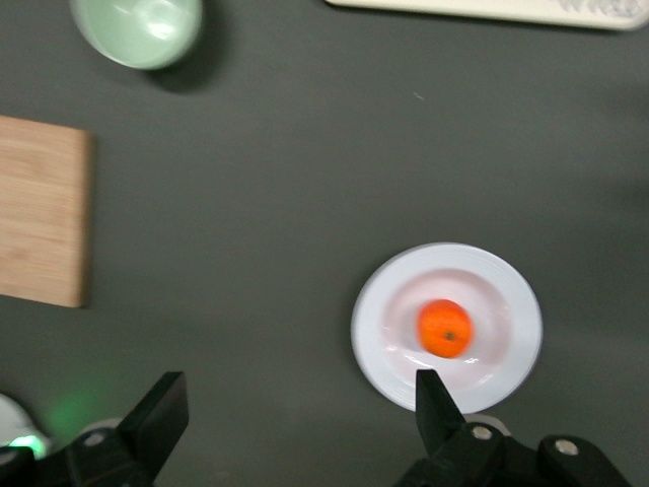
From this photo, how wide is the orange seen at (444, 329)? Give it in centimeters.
about 6.4 cm

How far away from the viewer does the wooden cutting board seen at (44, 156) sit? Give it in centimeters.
about 50.1 cm

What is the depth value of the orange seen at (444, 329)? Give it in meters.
about 0.470 m

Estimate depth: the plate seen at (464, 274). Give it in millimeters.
about 478 mm

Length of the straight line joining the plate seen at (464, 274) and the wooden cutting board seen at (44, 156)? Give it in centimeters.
about 55.3 cm

